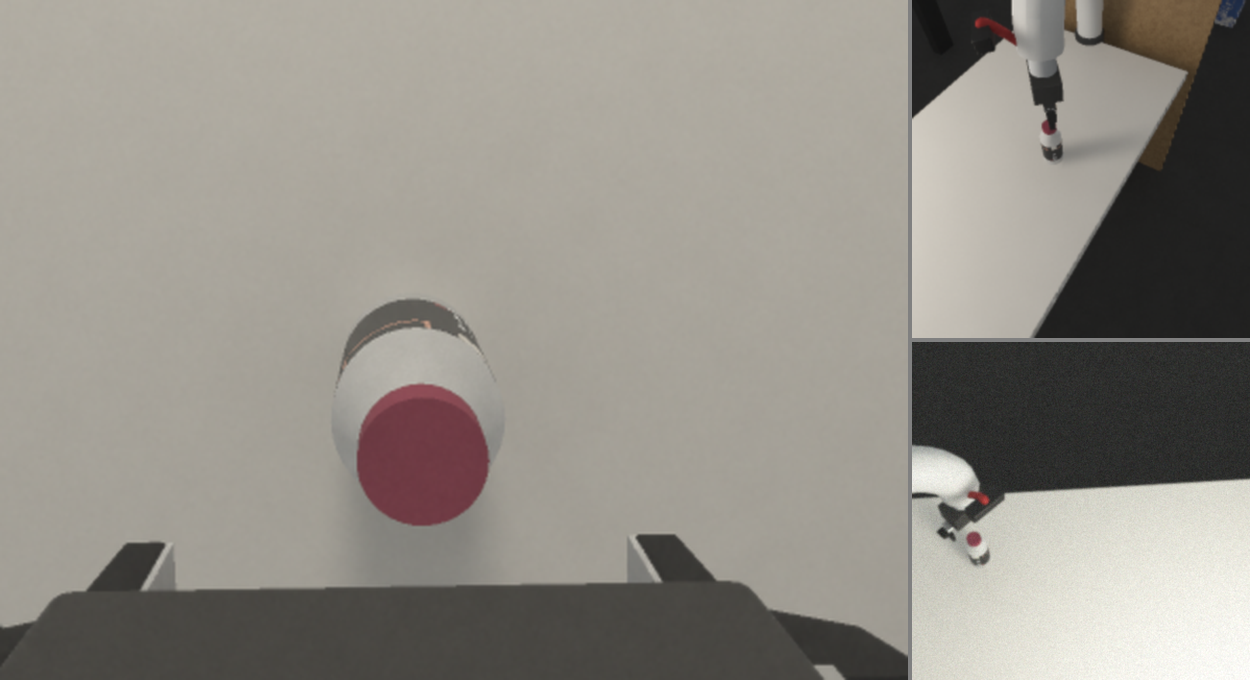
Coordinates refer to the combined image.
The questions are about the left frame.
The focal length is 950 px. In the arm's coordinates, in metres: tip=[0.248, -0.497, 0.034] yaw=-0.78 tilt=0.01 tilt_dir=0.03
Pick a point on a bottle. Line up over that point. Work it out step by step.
Bottle: at (416, 410)
Spot straight below the gripper: (398, 478)
Error right in the picture ≈ 0.004 m
Error up in the picture ≈ 0.016 m
Picture right, in the arm's axes = (cos(yaw), sin(yaw)) = (cos(-0.78), sin(-0.78)) = (0.711, -0.703)
Picture up, in the arm's axes = (-sin(yaw), cos(yaw)) = (0.703, 0.711)
Move = error right · picture right + error up · picture up = 0.004 · (0.711, -0.703) + 0.016 · (0.703, 0.711) = (0.014, 0.009) m
New position = tip + move = (0.248, -0.497) + (0.014, 0.009) = (0.262, -0.488) m
Distance to move = √(0.014² + 0.009²) = 0.017 m
Already lined up (within 0.02 m)? 0.017 < 0.02, so yes
